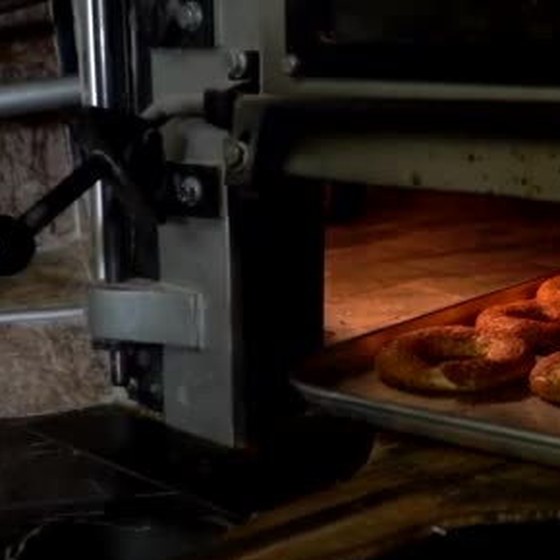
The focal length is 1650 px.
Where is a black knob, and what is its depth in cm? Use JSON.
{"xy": [0, 246], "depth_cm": 103.4}
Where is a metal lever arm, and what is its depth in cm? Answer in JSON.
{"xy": [101, 161], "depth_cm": 107.9}
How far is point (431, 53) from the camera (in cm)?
99.1
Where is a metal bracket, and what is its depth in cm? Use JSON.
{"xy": [147, 313], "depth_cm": 116.8}
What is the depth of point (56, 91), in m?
1.19
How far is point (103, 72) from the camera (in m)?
1.16
